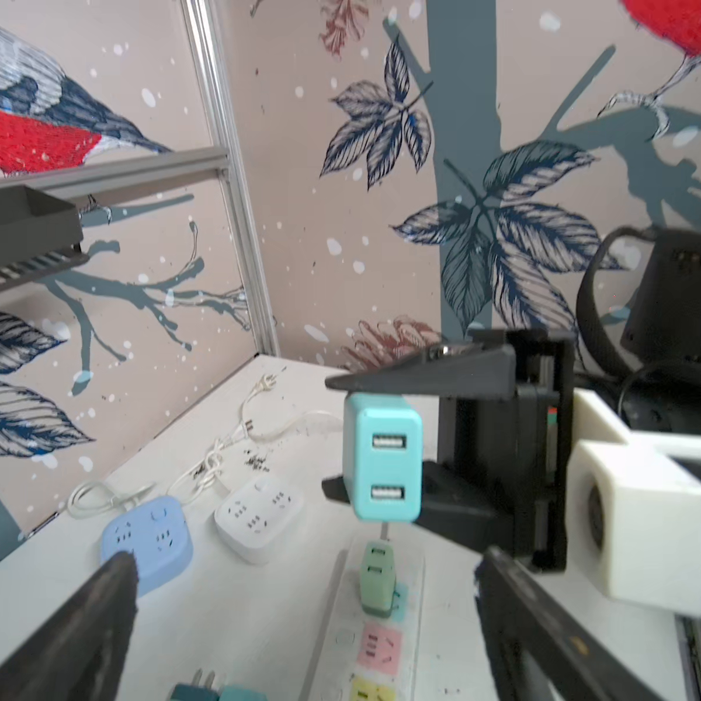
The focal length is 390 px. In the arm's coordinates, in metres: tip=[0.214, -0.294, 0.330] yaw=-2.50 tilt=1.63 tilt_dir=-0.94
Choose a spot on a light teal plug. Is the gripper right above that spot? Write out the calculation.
Light teal plug: pixel (382, 465)
Spot straight below the gripper: below the picture
Offset right in the picture ≈ 0.028 m
Offset up in the picture ≈ 0.050 m
Picture right, in the arm's axes = (cos(yaw), sin(yaw)) = (cos(-2.50), sin(-2.50)) = (-0.801, -0.598)
Picture up, in the arm's axes = (-sin(yaw), cos(yaw)) = (0.598, -0.801)
Move = offset right × picture right + offset up × picture up = 0.028 × (-0.801, -0.598) + 0.050 × (0.598, -0.801) = (0.007, -0.057) m
New position = tip + move = (0.214, -0.294) + (0.007, -0.057) = (0.221, -0.351) m
Distance to move = √(0.007² + (-0.057)²) = 0.057 m
Lined up (within 0.02 m)? 0.057 ≥ 0.02, so no
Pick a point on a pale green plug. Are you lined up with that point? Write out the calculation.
Pale green plug: pixel (378, 580)
Spot straight below the gripper: below the picture
Offset right in the picture ≈ 0.028 m
Offset up in the picture ≈ 0.173 m
Picture right, in the arm's axes = (cos(yaw), sin(yaw)) = (cos(-2.50), sin(-2.50)) = (-0.801, -0.598)
Picture up, in the arm's axes = (-sin(yaw), cos(yaw)) = (0.598, -0.801)
Move = offset right × picture right + offset up × picture up = 0.028 × (-0.801, -0.598) + 0.173 × (0.598, -0.801) = (0.081, -0.155) m
New position = tip + move = (0.214, -0.294) + (0.081, -0.155) = (0.295, -0.449) m
Distance to move = √(0.081² + (-0.155)²) = 0.175 m
Lined up (within 0.02 m)? 0.175 ≥ 0.02, so no
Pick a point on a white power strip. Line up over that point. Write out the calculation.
White power strip: pixel (378, 643)
Spot straight below the gripper: below the picture
Offset right in the picture ≈ 0.020 m
Offset up in the picture ≈ 0.151 m
Picture right, in the arm's axes = (cos(yaw), sin(yaw)) = (cos(-2.50), sin(-2.50)) = (-0.801, -0.598)
Picture up, in the arm's axes = (-sin(yaw), cos(yaw)) = (0.598, -0.801)
Move = offset right × picture right + offset up × picture up = 0.020 × (-0.801, -0.598) + 0.151 × (0.598, -0.801) = (0.074, -0.133) m
New position = tip + move = (0.214, -0.294) + (0.074, -0.133) = (0.288, -0.427) m
Distance to move = √(0.074² + (-0.133)²) = 0.152 m
Lined up before moving (within 0.02 m)? 0.152 ≥ 0.02, so no
